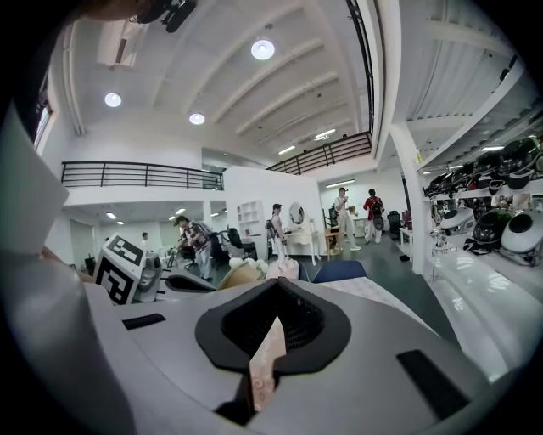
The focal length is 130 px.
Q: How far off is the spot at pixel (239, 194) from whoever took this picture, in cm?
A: 452.7 centimetres
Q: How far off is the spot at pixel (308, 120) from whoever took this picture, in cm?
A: 543.7 centimetres
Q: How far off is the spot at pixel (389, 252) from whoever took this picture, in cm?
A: 237.6 centimetres
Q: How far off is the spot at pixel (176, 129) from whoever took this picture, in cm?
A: 392.8 centimetres
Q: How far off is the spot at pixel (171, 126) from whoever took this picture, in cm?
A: 378.4 centimetres
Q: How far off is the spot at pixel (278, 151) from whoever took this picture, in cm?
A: 779.9 centimetres
